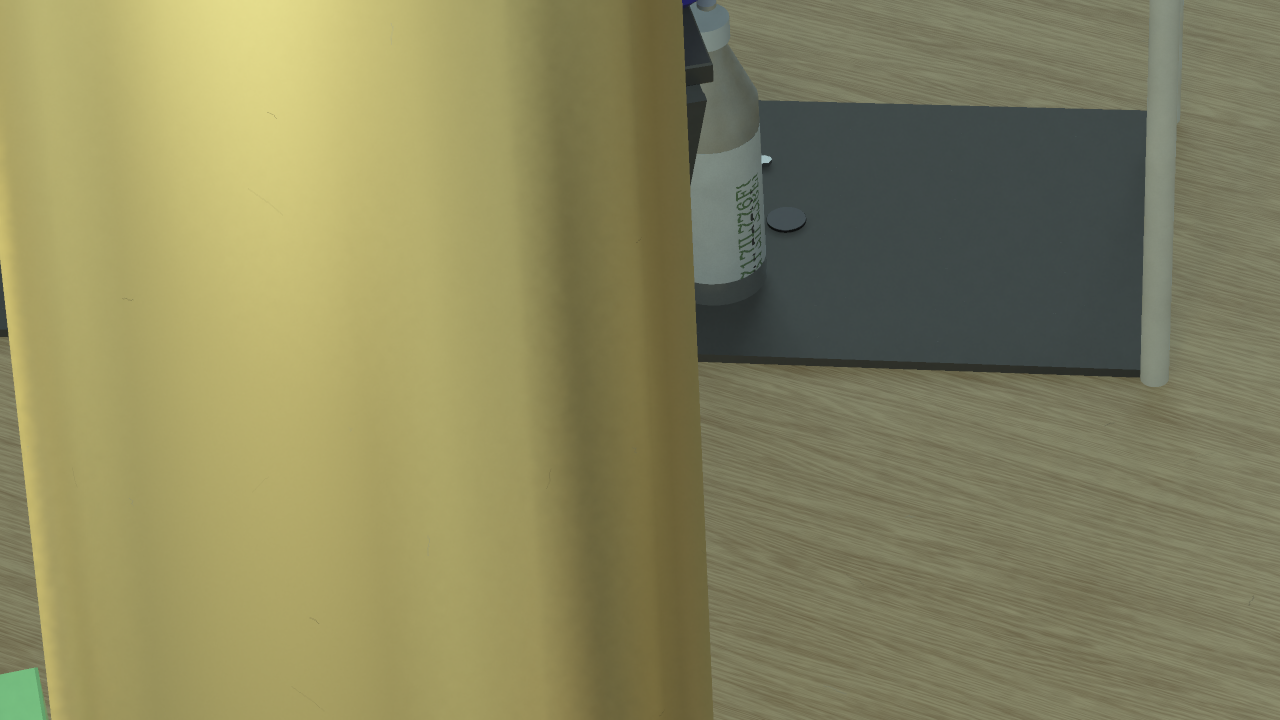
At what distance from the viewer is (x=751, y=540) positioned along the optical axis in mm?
2035

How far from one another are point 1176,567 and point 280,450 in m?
1.613

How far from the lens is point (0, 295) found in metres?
2.234

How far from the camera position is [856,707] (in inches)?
76.04

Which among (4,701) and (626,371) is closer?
(626,371)

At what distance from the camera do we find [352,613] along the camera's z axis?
42.6 cm

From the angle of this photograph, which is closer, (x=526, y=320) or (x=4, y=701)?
(x=526, y=320)

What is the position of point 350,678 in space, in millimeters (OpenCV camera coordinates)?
(-32, 35, 429)

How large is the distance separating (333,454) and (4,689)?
1.798ft

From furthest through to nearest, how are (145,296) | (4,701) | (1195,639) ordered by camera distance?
(1195,639), (4,701), (145,296)

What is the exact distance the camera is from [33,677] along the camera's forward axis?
95.2cm

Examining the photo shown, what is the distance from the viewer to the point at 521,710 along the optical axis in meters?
0.435

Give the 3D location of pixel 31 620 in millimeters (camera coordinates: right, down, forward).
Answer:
(-315, 135, 2019)

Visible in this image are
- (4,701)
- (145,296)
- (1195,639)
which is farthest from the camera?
(1195,639)

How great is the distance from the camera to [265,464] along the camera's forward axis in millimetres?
421

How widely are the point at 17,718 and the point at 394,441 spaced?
541 millimetres

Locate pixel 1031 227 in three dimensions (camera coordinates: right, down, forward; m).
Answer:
(0.224, -0.076, 2.226)

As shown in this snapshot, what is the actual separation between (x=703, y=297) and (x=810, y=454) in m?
0.141

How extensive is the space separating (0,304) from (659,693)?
5.961 ft

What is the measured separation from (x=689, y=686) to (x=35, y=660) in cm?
157.2

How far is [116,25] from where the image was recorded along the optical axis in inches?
16.04

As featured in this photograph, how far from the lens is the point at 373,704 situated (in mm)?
430
